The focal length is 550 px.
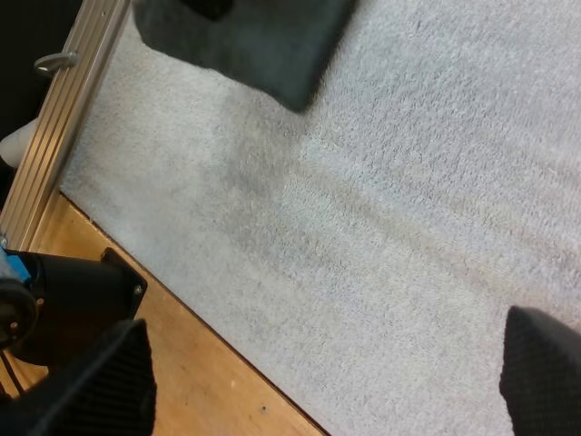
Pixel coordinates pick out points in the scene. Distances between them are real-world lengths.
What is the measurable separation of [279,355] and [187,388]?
0.098 metres

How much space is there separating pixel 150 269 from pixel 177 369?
3.89 inches

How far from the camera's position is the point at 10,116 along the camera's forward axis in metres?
1.129

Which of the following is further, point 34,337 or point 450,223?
point 34,337

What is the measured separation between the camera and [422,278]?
0.345 m

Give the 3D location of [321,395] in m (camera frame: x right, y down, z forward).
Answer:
(0.017, 0.114, 0.375)

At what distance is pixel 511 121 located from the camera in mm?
328

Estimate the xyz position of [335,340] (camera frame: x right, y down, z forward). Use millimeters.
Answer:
(26, 77, 376)

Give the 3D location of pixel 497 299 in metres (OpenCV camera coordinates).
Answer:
(0.114, 0.041, 0.315)

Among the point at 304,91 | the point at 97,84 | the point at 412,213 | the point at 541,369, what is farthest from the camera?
the point at 97,84

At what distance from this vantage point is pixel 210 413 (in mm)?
433

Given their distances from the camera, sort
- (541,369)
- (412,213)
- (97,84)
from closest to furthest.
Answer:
(541,369), (412,213), (97,84)

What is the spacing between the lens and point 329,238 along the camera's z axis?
0.393 metres

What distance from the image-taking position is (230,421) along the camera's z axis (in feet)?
1.374

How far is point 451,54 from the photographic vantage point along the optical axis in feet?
1.179

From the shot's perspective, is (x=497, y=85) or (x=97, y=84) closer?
(x=497, y=85)

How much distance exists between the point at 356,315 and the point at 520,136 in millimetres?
151

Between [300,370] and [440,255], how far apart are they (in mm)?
130

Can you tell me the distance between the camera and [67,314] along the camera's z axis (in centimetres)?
46.3

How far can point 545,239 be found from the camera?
11.99 inches

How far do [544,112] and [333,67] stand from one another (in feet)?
0.529

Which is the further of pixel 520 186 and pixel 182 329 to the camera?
pixel 182 329

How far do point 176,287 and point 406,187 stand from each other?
0.751 feet
